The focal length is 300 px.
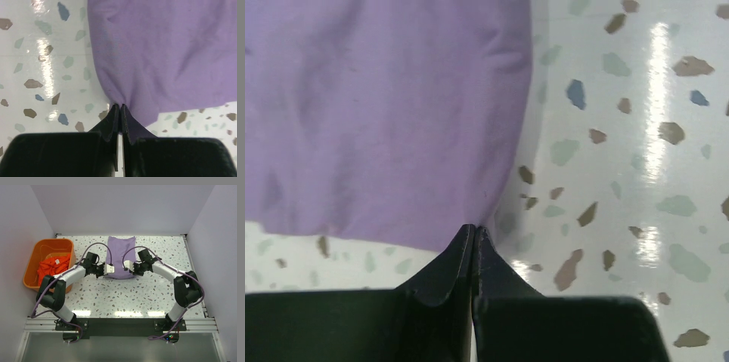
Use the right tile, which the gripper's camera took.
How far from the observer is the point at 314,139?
8.46 inches

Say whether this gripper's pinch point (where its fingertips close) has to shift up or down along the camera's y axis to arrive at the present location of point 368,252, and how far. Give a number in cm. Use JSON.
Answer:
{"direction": "down", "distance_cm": 3.0}

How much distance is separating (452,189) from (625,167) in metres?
0.11

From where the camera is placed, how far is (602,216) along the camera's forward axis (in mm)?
187

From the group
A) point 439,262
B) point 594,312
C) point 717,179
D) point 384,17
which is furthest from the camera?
point 384,17

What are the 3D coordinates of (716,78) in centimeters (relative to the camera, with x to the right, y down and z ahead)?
(13.0, -6.1, 16.9)

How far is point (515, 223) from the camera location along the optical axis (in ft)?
0.66

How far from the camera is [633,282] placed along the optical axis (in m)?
0.18

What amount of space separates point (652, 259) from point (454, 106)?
159mm

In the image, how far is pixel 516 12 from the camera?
185 millimetres

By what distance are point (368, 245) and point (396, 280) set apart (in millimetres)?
36

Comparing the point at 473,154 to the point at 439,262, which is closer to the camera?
the point at 439,262

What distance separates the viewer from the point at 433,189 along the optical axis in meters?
0.20

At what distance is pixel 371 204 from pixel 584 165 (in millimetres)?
150

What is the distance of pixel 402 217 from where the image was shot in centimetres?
20.8

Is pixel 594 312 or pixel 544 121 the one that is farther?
pixel 544 121

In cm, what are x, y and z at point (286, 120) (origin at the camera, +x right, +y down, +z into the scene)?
(-15.5, -4.8, 21.9)

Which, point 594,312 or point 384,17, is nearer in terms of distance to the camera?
point 594,312

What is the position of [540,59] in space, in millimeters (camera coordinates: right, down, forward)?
(32, -81, 192)

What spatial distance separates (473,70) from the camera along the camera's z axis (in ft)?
0.61

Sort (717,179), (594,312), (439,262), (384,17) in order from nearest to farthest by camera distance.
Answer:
(594,312) → (439,262) → (717,179) → (384,17)

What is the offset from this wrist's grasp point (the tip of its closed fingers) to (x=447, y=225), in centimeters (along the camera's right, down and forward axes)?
(-2.2, 0.5, 5.3)

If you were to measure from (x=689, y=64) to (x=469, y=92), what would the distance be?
132 mm

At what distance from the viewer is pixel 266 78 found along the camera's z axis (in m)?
0.22

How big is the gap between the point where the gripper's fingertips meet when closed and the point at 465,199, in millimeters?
41

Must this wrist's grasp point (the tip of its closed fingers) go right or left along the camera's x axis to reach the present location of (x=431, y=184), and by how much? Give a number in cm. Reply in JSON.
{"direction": "left", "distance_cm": 3.3}

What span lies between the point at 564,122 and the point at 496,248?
96 millimetres
